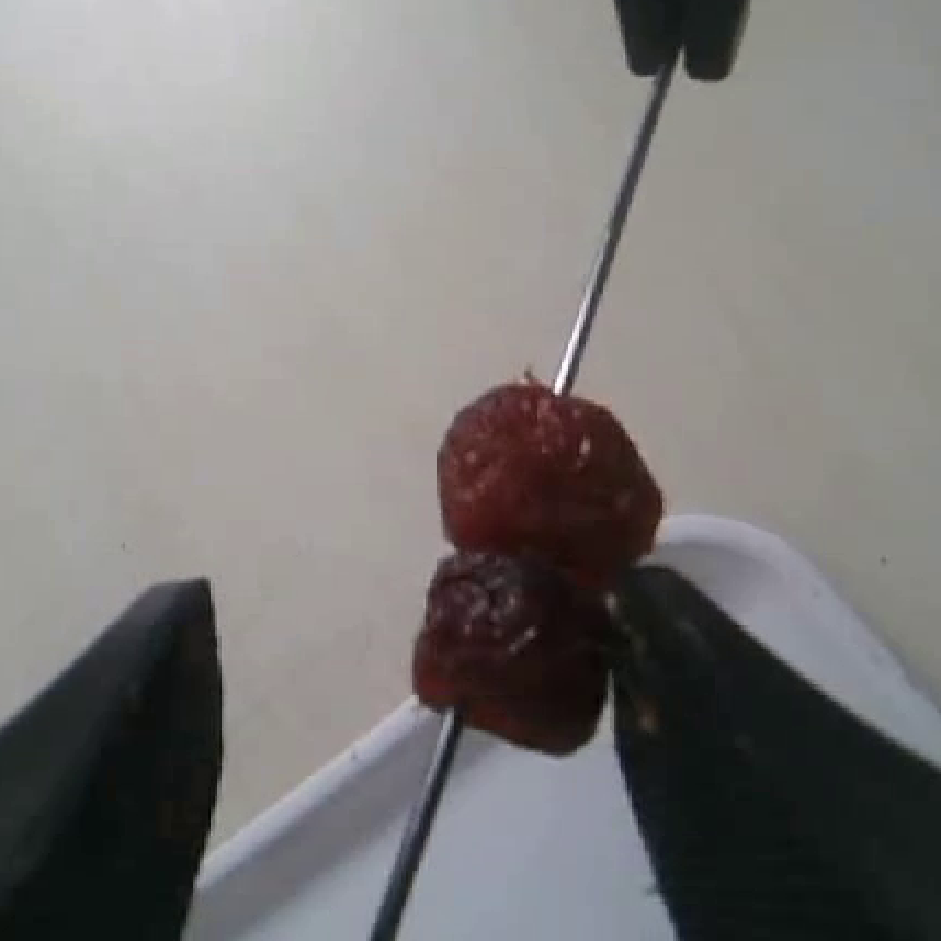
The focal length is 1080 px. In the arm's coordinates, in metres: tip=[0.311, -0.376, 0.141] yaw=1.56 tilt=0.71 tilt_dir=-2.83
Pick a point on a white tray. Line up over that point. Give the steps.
White tray: pixel (536, 854)
Spot straight below the gripper: (412, 653)
Gap right in the picture: about -0.012 m, ignoring height (the point only appears right of the landing spot because of the viewpoint)
Gap up in the picture: about -0.037 m
Picture right, in the arm's axes = (cos(yaw), sin(yaw)) = (cos(1.56), sin(1.56)) = (0.011, 1.000)
Picture up, in the arm's axes = (-sin(yaw), cos(yaw)) = (-1.000, 0.011)
Move = gap right * picture right + gap up * picture up = -0.012 * (0.011, 1.000) + (-0.037) * (-1.000, 0.011) = (0.037, -0.012) m
Target = tip + move = (0.311, -0.376) + (0.037, -0.012) = (0.348, -0.388) m
Distance to move = sqrt(0.037^2 + (-0.012)^2) = 0.039 m
Lined up to begin with (within 0.02 m)? 0.039 >= 0.02, so no
